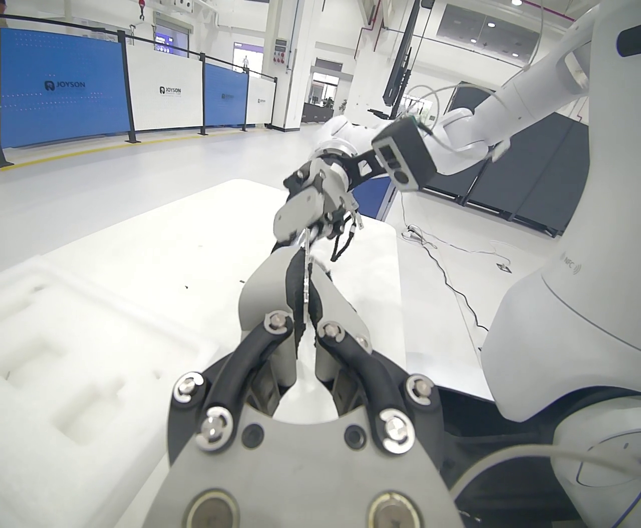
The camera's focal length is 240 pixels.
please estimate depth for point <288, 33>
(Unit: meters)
4.295 m
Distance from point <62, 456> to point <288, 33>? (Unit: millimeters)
6172 mm
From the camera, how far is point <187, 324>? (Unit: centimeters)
32.4 cm
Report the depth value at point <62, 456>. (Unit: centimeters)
16.1 cm
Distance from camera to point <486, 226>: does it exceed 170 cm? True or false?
True
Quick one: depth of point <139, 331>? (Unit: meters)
0.257 m
